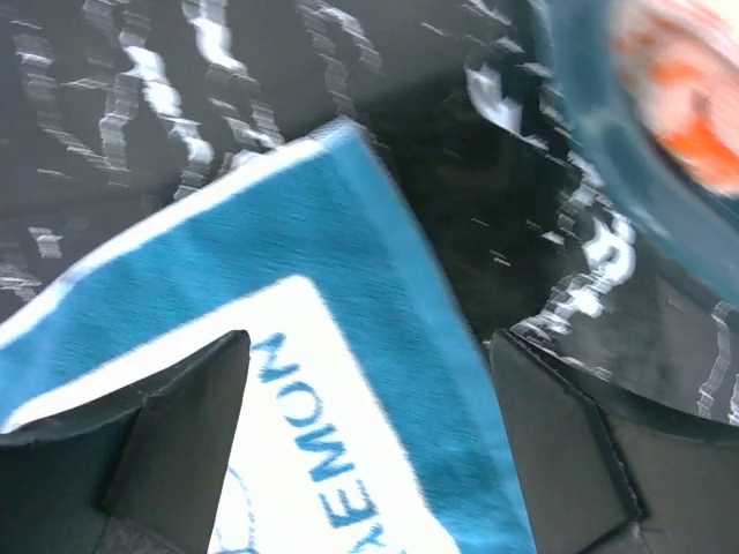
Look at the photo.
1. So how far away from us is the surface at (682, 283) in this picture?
Roughly 18 cm.
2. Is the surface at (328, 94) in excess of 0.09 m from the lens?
yes
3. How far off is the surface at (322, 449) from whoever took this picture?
About 23 cm.
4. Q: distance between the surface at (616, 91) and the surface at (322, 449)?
It comes to 20 cm.
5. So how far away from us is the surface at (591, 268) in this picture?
Maybe 18 cm.
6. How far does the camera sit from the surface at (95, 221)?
22 cm, roughly.
